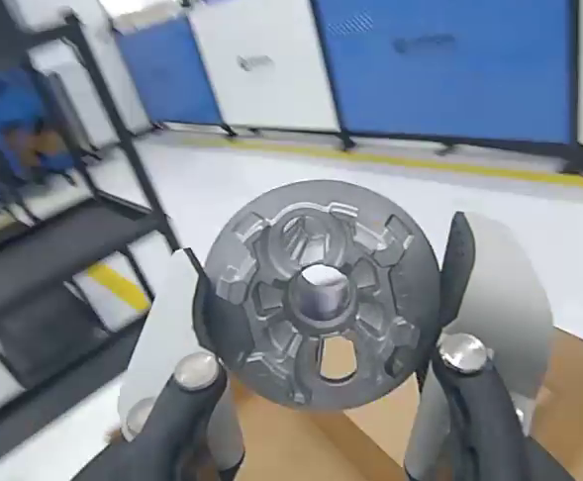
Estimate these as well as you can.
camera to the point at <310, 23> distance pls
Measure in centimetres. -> The camera is 278.4 centimetres from the point at <310, 23>.
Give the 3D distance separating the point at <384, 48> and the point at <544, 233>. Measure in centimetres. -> 141.8 centimetres
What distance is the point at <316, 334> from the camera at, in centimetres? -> Depth: 11.9 centimetres.
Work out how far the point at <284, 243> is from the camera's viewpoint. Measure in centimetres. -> It's roughly 12.0 centimetres from the lens.
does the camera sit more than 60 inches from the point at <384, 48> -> yep
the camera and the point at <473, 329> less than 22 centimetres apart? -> yep
